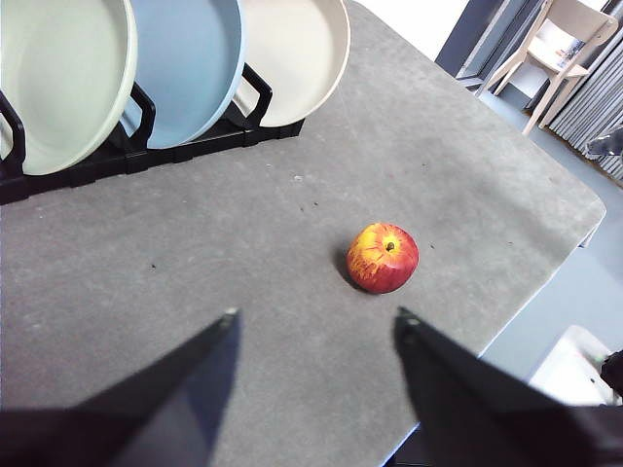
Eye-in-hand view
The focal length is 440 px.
(1) If the image is split into two equal columns numbered 0 and 1 from the left, which holds the blue plate @ column 191, row 39, column 0 or column 1?
Solution: Column 0
(2) Suppose the apple is slid to the left in the camera's view while the gripper stays still. Relative to the gripper, is the apple moving away from it or toward it?
Solution: Toward it
(3) Which direction in the camera image, right or left, would you advise sending the gripper so it ends up farther from the apple?
Solution: Left
(4) Which half of the photo could be discarded by mistake without losing the part of the rack @ column 122, row 155, left or right?
Solution: Right
